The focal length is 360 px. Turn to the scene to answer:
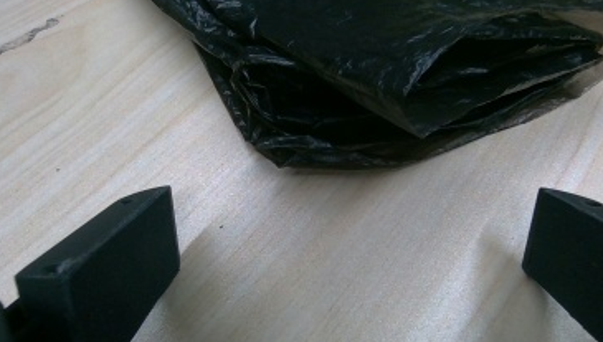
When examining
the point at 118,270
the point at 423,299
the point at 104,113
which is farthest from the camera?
the point at 104,113

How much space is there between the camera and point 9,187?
11.4 centimetres

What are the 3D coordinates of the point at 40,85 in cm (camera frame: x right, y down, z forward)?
(-9.3, -3.1, 13.2)

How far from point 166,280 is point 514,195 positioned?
10.0cm

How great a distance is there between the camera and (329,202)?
0.11m

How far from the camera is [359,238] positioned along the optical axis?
0.337 feet

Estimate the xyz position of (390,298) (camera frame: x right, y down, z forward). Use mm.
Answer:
(24, 34, 95)

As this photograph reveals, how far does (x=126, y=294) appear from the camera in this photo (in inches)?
2.61

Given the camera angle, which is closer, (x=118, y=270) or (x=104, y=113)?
(x=118, y=270)

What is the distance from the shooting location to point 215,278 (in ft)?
0.33

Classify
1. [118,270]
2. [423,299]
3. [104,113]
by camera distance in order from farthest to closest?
[104,113], [423,299], [118,270]

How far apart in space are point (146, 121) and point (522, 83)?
0.12m

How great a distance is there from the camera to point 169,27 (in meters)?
0.14

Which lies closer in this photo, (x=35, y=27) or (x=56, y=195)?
(x=56, y=195)

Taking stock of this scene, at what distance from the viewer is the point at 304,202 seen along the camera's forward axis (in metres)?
0.11

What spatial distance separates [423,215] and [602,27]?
0.235 feet

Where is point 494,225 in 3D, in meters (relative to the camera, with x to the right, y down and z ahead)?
(0.057, 0.016, 0.103)

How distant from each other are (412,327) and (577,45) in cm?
9.2

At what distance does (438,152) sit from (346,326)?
61 millimetres

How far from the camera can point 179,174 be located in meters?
0.11

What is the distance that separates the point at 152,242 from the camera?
0.07 m

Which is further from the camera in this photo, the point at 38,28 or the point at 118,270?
the point at 38,28

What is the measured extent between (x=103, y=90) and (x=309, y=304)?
0.10 meters
